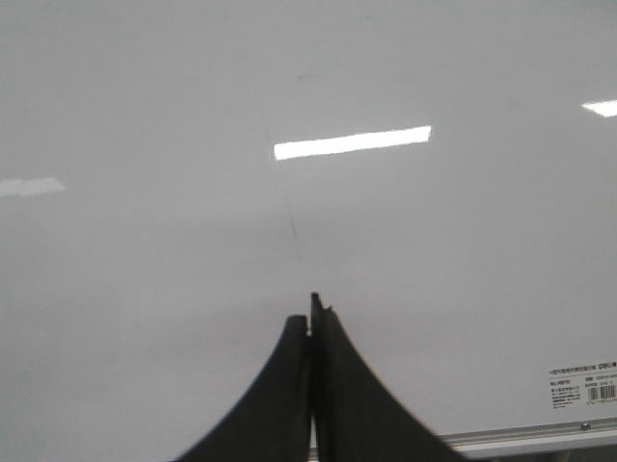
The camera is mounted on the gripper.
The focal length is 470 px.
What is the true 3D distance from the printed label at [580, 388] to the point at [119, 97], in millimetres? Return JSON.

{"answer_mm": 355}

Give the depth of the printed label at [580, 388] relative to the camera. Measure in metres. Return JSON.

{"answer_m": 0.313}

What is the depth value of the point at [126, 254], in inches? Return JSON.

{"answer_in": 12.4}

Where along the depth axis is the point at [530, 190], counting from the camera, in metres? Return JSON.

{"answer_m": 0.302}

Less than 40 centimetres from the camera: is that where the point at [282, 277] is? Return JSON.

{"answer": true}

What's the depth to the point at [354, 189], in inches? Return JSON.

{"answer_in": 12.1}

